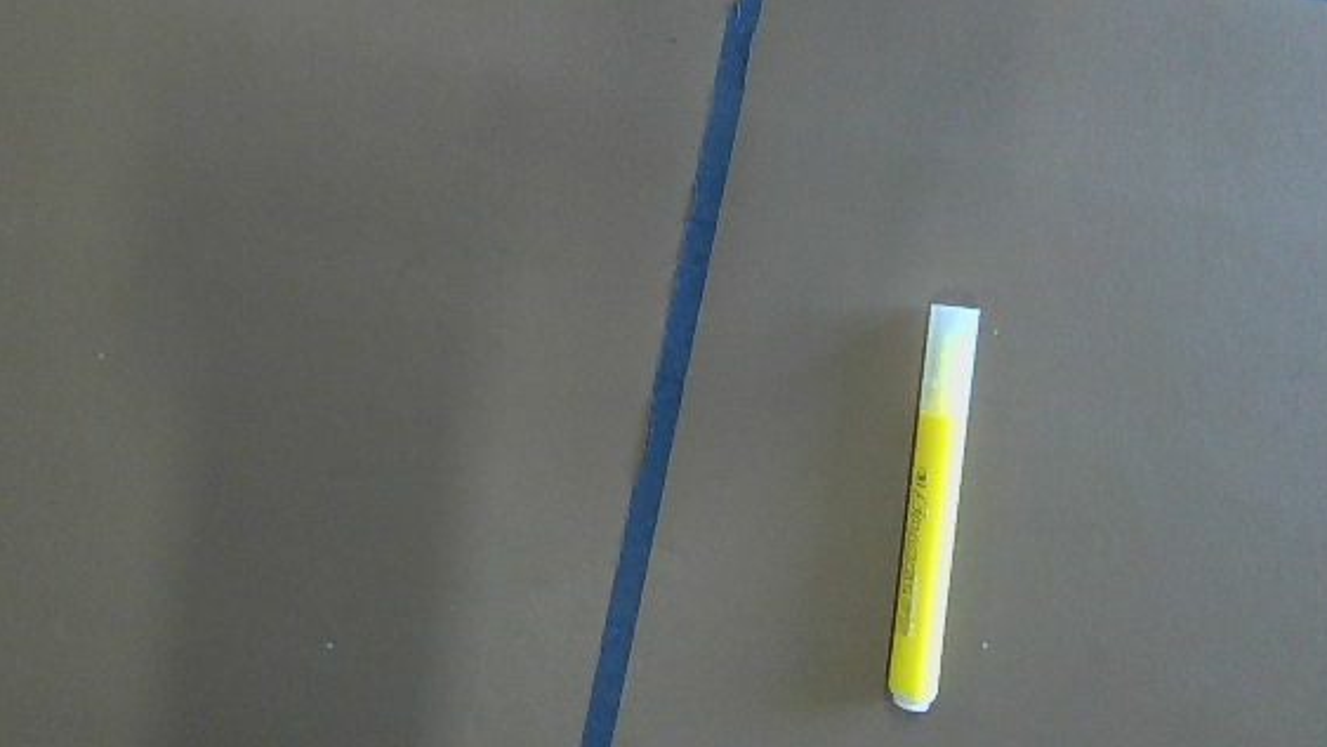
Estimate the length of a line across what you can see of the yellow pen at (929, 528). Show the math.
True size ~ 13.3 cm
Opposite edges: (909, 710), (954, 308)
Apparent size = sqrt((954 - 909)**2 + (710 - 308)**2) = 405 px
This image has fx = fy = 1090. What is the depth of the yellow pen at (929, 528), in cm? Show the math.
Distance = focal length * true size / apparent size = 1090 * 13.3 / 405 = 35.8 cm
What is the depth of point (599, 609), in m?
0.361
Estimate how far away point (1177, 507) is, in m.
0.363
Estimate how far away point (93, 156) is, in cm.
35.3
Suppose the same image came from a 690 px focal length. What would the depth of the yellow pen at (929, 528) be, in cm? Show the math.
Distance = focal length * true size / apparent size = 690 * 13.3 / 405 = 22.7 cm
